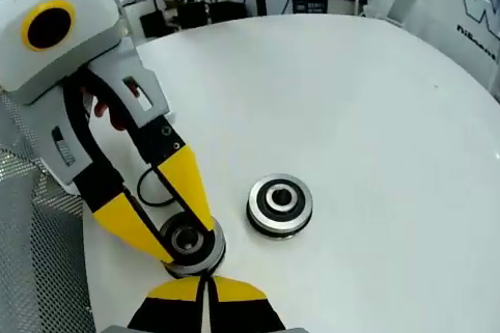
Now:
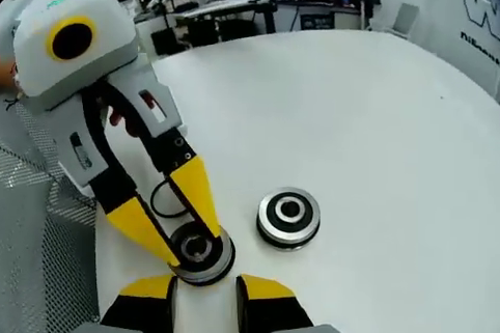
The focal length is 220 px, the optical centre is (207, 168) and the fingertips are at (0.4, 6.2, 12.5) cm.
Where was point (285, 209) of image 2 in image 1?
[276, 196]
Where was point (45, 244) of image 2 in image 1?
[33, 239]
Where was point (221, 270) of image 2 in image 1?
[214, 263]
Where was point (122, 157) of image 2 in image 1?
[108, 149]
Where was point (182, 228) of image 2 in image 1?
[171, 219]
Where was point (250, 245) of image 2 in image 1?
[240, 234]
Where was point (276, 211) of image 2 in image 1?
[267, 199]
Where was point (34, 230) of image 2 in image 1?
[23, 225]
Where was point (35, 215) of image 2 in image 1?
[23, 208]
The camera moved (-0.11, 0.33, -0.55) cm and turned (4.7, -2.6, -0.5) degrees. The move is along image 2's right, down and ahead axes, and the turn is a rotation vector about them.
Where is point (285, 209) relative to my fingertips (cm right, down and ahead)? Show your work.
Same point in image 1: (276, 196)
Lens distortion: small
With the camera's turn undone = (276, 196) rotated by (-4.7, 2.6, 0.5) degrees = (288, 216)
Disparity in y = 216 - 209 = 7 px, too small to triangulate
Depth by eye ~ 13.4 cm
Right of the camera ~ 5.0 cm
Down from the camera ~ 2.6 cm
From the fingertips = (right, down, depth) - fingertips = (5.0, 2.6, 13.4) - (0.4, 6.2, 12.5) = (4.6, -3.6, 0.9) cm
Between the fingers? no
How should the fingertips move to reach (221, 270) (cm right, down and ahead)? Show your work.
Same point in image 1: (214, 263)
Lens distortion: too large to triangulate
Depth by eye ~ 11.9 cm
Right of the camera ~ 0.8 cm
Down from the camera ~ 6.0 cm
From the fingertips = (right, down, depth) - fingertips = (0.8, 6.0, 11.9) - (0.4, 6.2, 12.5) = (0.4, -0.2, -0.6) cm
Between the fingers? yes
